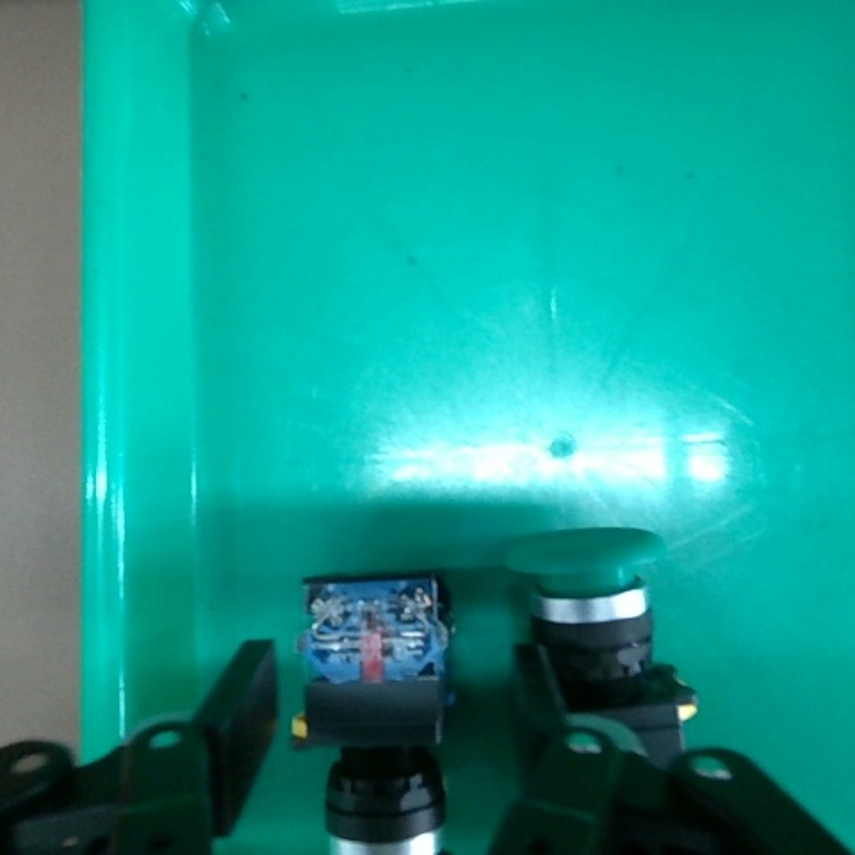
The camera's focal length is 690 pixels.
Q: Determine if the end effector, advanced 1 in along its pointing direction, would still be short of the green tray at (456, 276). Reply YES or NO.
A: YES
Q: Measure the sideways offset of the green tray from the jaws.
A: Right 0.6 in
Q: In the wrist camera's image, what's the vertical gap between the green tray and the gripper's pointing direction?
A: Up 3.9 in
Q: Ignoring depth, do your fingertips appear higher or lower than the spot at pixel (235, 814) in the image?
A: Higher
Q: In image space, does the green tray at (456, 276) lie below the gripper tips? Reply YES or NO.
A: NO
